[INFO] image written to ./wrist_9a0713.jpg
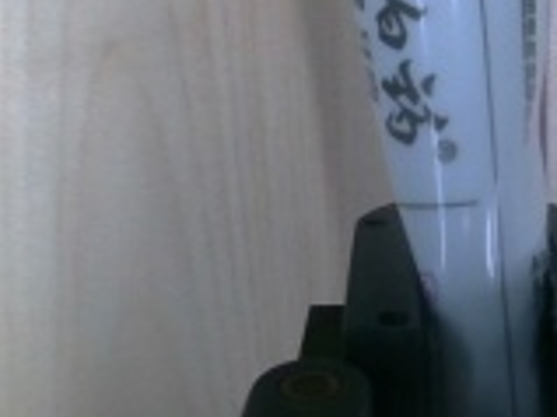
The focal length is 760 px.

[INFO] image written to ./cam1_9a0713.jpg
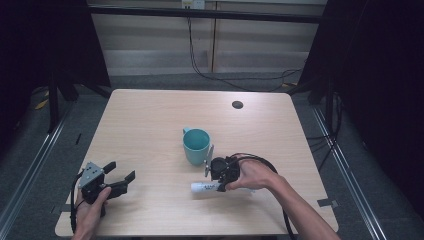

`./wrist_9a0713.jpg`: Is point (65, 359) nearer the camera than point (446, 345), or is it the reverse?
Point (446, 345)

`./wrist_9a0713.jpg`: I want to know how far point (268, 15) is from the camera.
Approx. 125 mm

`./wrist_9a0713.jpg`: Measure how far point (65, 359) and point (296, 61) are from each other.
Approx. 67 mm

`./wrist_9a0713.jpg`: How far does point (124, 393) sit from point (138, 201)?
Approx. 35 mm

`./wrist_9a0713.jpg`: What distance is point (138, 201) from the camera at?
Approx. 135 mm

